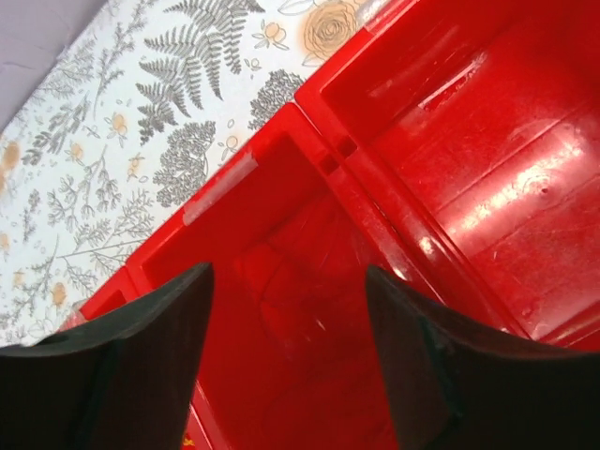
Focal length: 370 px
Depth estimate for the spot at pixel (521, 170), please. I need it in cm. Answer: Depth: 18.2 centimetres.
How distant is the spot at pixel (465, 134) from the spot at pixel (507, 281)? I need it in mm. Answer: That's roughly 79 millimetres.
